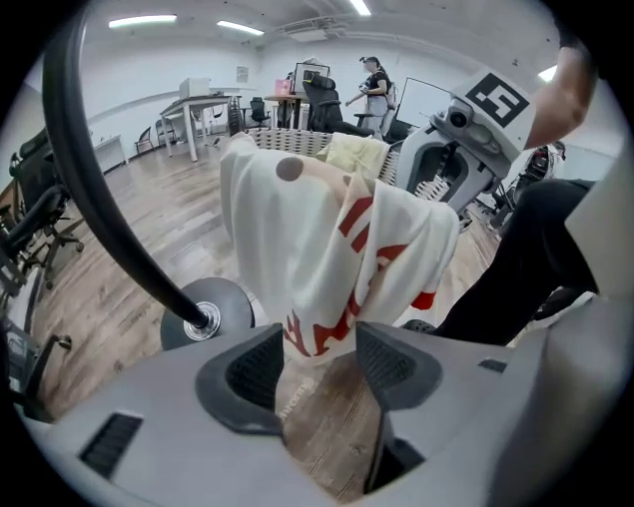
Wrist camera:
distant one of the surface at 409,147, the surface at 339,386: surface at 339,386
the surface at 194,295 depth (from camera) (millimetres): 381
spatial distance the surface at 409,261 to the surface at 227,300 (millimetres): 465
measured depth of the surface at 372,126 (millimetres): 2719
